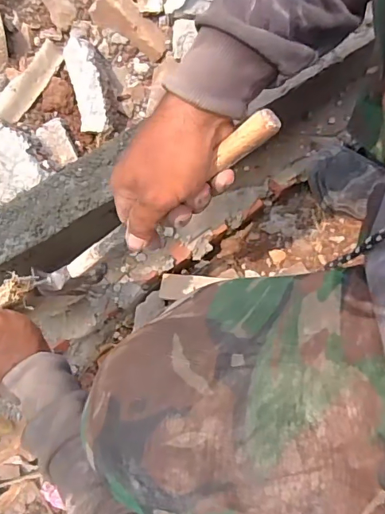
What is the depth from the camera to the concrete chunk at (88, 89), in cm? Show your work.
Edges: (78, 36), (94, 133)
Physical size across the view ≈ 18.2 cm
Size in pixels = sqrt((94 - 78)^2 + (133 - 36)^2) = 98 px
Focal length ≈ 450 px
Distance = focal length * physical size / size in pixels = 450 * 18.2 / 98 = 83.6 cm
